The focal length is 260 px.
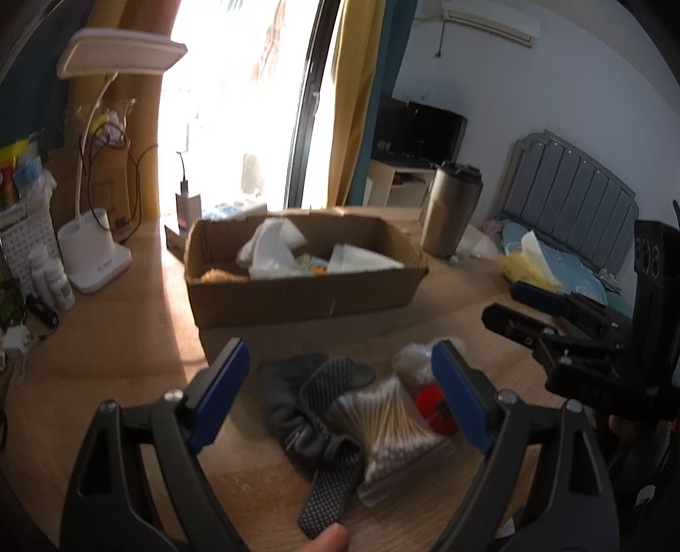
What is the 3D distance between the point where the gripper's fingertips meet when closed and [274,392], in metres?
0.082

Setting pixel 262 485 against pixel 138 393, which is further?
pixel 138 393

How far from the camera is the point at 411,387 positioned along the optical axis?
21.6 centimetres

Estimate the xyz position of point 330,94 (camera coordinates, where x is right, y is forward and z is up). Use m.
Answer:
(-0.030, 0.867, 0.722)

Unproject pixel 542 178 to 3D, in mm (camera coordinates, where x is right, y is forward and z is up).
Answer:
(1624, 1489, 763)

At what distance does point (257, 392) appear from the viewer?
19.9 centimetres

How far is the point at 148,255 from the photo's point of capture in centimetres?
31.6

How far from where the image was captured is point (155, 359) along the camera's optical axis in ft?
0.637

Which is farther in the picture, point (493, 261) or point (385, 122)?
point (385, 122)

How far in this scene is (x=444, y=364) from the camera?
98 mm

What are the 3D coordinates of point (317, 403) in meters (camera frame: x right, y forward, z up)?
(-0.014, 0.167, -0.090)

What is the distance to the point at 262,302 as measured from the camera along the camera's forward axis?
23.6cm

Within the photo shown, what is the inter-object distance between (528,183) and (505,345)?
2.012 metres

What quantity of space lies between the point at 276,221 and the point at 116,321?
0.721ft

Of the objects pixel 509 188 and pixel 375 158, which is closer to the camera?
pixel 375 158

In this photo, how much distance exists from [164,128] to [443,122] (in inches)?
70.06

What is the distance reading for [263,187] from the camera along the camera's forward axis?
1374 millimetres

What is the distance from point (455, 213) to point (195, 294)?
390 millimetres

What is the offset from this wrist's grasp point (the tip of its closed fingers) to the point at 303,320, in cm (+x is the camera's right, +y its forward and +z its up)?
(-3.7, 14.8, -1.5)

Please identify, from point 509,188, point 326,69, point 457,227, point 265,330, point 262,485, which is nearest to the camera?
point 262,485

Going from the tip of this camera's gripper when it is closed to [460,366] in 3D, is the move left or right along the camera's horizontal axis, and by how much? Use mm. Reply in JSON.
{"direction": "right", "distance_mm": 48}

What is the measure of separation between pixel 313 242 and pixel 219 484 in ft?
1.000

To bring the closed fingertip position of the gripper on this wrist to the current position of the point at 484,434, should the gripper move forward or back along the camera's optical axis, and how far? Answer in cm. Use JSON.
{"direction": "back", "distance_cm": 7.2}

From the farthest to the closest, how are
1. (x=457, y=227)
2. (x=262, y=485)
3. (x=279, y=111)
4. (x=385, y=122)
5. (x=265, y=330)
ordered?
(x=385, y=122) → (x=279, y=111) → (x=457, y=227) → (x=265, y=330) → (x=262, y=485)

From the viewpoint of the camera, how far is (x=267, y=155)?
1.261 m

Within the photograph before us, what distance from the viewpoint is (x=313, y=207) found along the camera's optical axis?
1.235 meters

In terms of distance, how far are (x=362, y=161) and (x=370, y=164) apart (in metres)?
0.139
